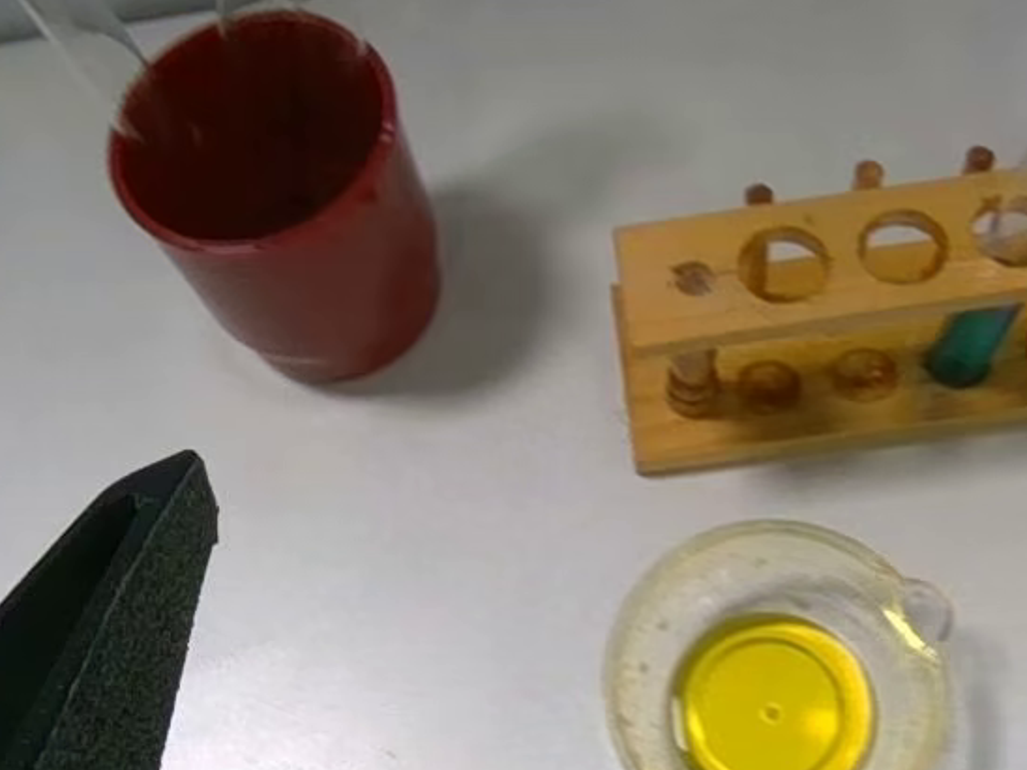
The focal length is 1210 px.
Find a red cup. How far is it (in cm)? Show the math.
Location: (259, 158)
Edges: (219, 22), (328, 381)
Size in pixels = sqrt((328 - 219)^2 + (381 - 22)^2) = 375 px
Real size: about 11.1 cm
Depth = focal length * real size / size in pixels = 1210 * 11.1 / 375 = 35.8 cm
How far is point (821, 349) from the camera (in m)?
0.382
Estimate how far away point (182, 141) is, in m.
0.359
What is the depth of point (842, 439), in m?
0.373
